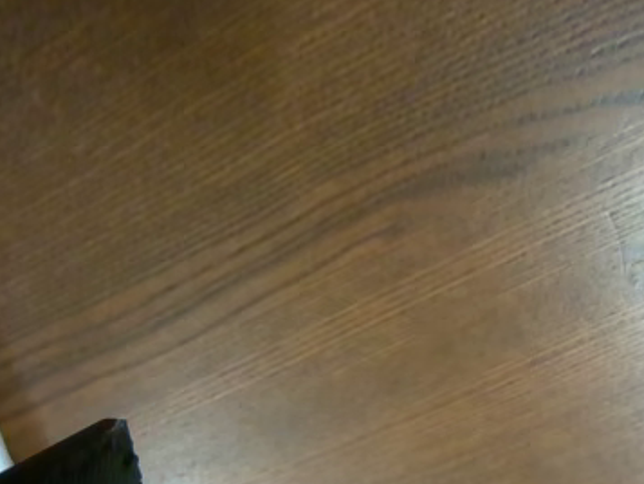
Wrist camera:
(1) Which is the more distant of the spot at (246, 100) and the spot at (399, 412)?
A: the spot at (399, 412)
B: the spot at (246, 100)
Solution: A
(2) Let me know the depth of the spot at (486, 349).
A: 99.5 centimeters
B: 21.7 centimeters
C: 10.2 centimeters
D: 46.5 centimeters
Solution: B
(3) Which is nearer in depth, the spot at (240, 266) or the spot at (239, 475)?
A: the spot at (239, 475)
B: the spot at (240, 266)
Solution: B
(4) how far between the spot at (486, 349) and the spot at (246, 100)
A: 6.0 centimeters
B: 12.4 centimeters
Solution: B
